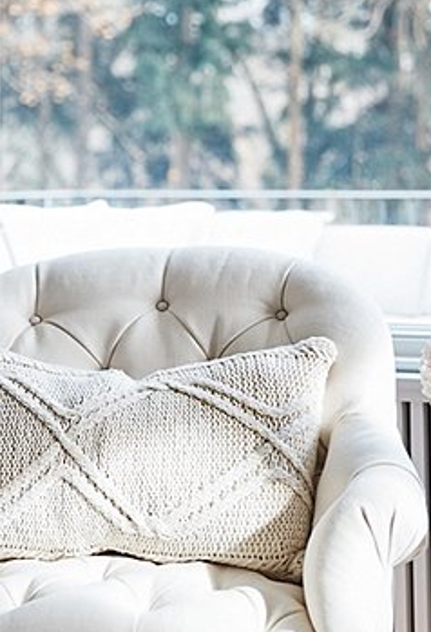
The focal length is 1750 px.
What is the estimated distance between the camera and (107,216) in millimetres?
4315

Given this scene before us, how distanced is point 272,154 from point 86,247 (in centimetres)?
53

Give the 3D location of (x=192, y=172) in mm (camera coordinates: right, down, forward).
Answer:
(-55, -343, 4241)

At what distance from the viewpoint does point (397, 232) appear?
13.1 feet

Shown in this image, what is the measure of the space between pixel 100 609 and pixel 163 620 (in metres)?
0.09

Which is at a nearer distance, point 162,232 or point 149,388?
point 149,388

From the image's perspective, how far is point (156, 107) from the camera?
4287 millimetres

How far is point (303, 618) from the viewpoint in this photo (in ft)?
7.56

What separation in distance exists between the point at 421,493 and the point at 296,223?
1.76 metres

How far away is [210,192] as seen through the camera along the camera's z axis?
4.21m

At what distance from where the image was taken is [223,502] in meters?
2.53

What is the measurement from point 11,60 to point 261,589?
2.31 m

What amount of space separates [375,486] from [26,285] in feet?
2.87

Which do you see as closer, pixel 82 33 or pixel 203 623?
pixel 203 623

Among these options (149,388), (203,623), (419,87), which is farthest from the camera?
(419,87)

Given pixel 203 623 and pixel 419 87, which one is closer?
pixel 203 623

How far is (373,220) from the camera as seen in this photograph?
13.2 feet

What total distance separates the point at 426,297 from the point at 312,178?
0.41m

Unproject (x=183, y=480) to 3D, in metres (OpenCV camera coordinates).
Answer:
(-0.05, 0.24, 2.55)

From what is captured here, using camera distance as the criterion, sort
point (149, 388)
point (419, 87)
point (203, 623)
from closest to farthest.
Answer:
point (203, 623)
point (149, 388)
point (419, 87)

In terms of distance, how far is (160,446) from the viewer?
2563 mm

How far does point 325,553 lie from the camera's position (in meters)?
2.28

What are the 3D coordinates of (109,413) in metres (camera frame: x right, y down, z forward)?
(-0.16, 0.15, 2.61)
